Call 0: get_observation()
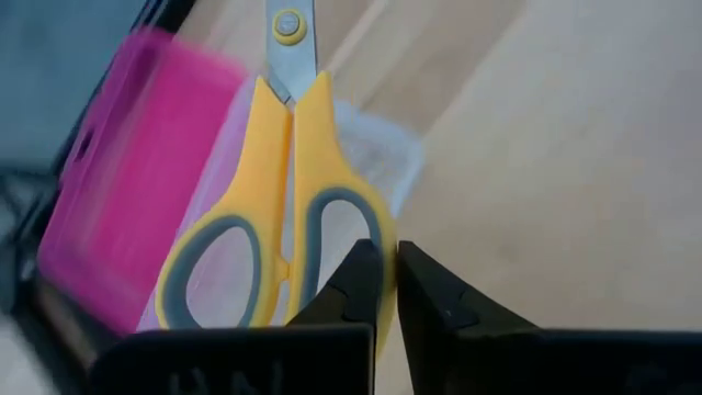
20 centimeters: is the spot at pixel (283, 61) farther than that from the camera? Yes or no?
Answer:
no
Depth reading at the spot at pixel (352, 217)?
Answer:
around 24.5 centimeters
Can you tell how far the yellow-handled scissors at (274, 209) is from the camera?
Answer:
around 10.1 centimeters
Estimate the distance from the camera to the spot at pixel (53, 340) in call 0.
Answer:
around 29.9 centimeters
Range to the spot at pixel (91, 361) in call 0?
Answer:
around 28.6 centimeters
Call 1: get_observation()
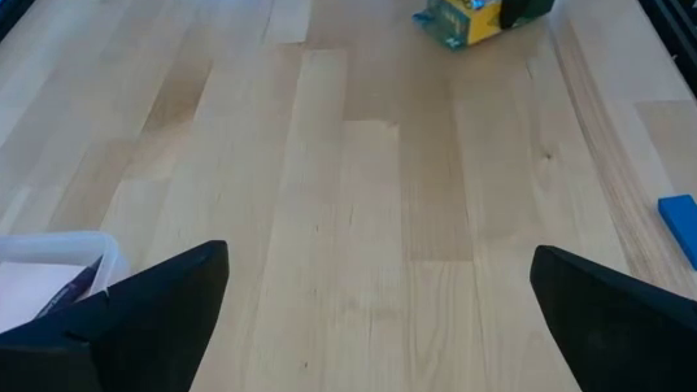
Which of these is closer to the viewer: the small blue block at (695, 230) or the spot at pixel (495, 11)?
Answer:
the small blue block at (695, 230)
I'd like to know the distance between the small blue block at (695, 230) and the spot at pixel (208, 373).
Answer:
around 32.0 centimeters
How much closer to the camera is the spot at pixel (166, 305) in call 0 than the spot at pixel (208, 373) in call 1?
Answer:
15.6 centimeters
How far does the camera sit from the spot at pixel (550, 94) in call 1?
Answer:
around 35.8 centimeters
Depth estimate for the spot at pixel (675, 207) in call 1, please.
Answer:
around 28.0 centimeters
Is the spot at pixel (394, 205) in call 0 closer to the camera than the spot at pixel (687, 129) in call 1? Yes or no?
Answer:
yes
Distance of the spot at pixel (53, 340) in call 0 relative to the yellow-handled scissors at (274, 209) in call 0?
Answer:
around 32.8 centimeters
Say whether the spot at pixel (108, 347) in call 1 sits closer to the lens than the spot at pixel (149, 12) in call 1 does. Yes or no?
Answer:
yes
